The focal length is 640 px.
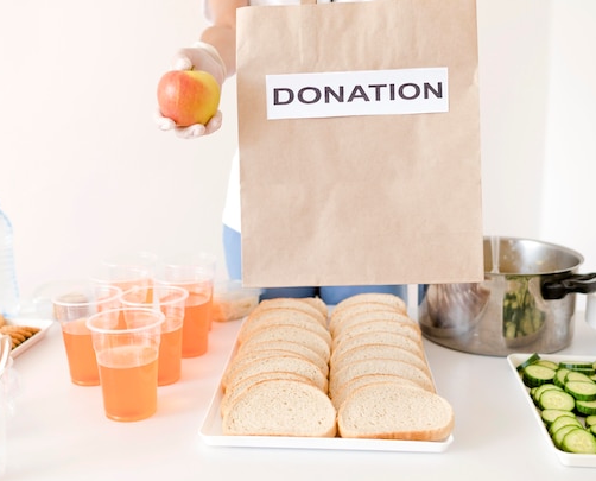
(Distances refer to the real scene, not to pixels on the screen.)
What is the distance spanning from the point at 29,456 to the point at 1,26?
92.7 inches

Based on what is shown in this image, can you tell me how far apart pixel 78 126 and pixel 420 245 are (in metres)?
2.24

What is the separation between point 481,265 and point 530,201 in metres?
2.03

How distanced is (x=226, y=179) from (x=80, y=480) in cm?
198

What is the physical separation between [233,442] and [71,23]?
2311 millimetres

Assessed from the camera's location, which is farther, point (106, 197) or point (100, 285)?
point (106, 197)

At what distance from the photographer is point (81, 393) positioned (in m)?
1.17

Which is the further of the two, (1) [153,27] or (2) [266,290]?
(1) [153,27]

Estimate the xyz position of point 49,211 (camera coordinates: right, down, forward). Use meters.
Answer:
(-1.13, -0.13, 2.89)

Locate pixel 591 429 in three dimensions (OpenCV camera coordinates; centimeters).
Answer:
(44, 28, 98)

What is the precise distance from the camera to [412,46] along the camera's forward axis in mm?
896

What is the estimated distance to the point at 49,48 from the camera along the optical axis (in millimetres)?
2746

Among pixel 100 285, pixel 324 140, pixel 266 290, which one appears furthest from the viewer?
pixel 266 290

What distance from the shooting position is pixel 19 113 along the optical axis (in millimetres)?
2815

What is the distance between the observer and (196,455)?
3.15ft

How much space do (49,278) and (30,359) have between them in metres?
1.72

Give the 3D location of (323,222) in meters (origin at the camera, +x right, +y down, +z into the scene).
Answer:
(0.04, -0.03, 0.95)

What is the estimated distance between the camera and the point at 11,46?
2.75 m

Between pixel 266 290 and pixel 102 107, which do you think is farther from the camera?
pixel 102 107

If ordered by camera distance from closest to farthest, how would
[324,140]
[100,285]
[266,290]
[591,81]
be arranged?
[324,140]
[100,285]
[266,290]
[591,81]

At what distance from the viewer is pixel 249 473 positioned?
3.01ft

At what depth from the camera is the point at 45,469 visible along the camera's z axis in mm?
925

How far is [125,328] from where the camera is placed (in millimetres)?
1190
